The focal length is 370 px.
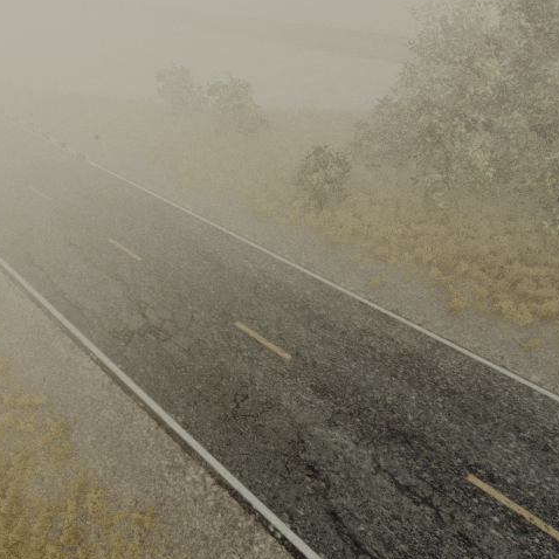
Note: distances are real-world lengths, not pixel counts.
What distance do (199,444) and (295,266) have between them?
24.7 ft

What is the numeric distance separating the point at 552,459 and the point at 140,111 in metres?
28.2

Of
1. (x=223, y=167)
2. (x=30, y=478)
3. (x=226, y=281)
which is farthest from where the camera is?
(x=223, y=167)

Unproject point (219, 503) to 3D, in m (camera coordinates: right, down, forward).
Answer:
(-1.43, 5.30, 8.44)

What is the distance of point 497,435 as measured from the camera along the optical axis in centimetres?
966

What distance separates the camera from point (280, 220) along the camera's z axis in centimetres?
1649

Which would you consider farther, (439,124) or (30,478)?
(439,124)

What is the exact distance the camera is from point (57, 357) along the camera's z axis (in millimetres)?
11358

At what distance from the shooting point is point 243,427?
378 inches

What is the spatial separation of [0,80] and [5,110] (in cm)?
1112

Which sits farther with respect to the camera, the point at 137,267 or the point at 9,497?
the point at 137,267

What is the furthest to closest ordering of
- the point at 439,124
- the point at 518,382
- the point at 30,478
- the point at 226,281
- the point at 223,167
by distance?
1. the point at 223,167
2. the point at 439,124
3. the point at 226,281
4. the point at 518,382
5. the point at 30,478

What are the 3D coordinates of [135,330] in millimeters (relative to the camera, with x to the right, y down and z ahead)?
(-4806, 1704, 11936)

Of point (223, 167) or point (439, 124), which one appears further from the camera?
point (223, 167)

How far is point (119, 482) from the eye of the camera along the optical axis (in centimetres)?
869

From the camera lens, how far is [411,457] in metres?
9.14

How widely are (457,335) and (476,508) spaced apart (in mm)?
5302

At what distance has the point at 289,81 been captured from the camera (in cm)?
3293

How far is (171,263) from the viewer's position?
1434cm

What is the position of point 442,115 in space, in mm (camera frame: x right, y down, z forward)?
(6028, -6098, 15010)

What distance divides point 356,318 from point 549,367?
18.3 feet
